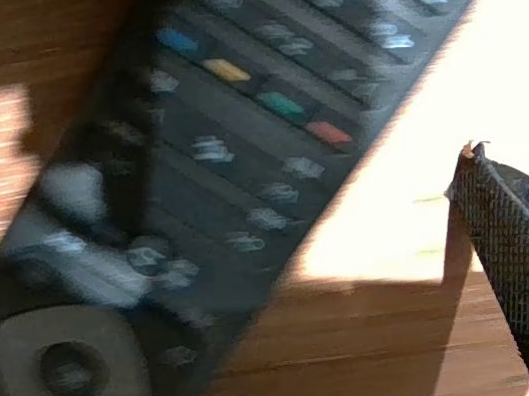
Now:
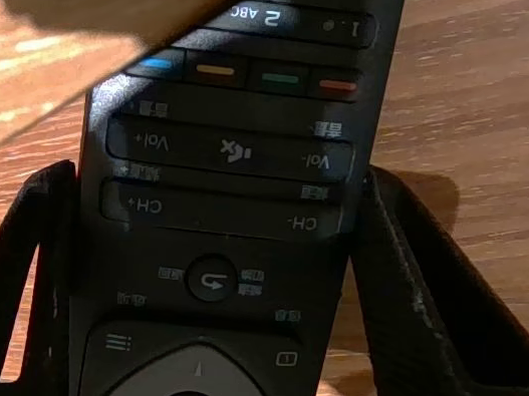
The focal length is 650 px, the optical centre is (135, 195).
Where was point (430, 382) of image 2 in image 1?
on the gripper
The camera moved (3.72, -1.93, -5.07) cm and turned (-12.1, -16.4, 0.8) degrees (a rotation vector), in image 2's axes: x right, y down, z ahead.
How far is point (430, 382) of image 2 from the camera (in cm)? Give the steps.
Match in image 1: it moves with the camera, so can't triangulate
Depth ≈ 7.3 cm
